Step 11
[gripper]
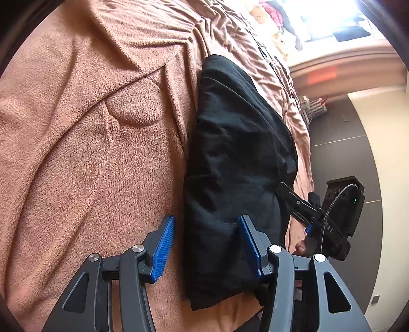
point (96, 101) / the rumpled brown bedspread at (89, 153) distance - 0.039 m
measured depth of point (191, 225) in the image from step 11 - 0.119 m
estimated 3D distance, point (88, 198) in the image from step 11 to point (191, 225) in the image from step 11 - 0.079 m
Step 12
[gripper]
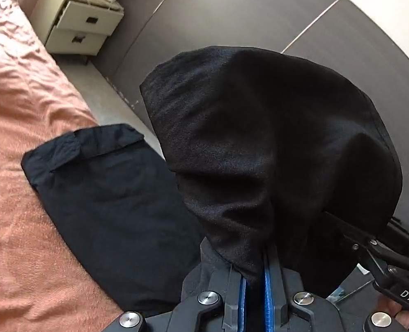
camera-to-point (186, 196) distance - 0.107 m
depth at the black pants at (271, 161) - 0.098 m
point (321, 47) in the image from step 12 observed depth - 0.861 m
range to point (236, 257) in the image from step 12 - 0.094 m
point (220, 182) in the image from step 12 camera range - 0.100 m
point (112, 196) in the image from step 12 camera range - 0.322 m
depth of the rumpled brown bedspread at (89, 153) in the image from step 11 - 0.082 m
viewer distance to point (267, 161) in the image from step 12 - 0.097 m
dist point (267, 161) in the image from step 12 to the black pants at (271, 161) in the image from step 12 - 0.002 m
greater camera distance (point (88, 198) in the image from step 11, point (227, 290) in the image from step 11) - point (227, 290) in the image from step 11
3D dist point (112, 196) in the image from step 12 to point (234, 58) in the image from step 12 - 0.273 m
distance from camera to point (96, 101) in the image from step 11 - 0.084 m
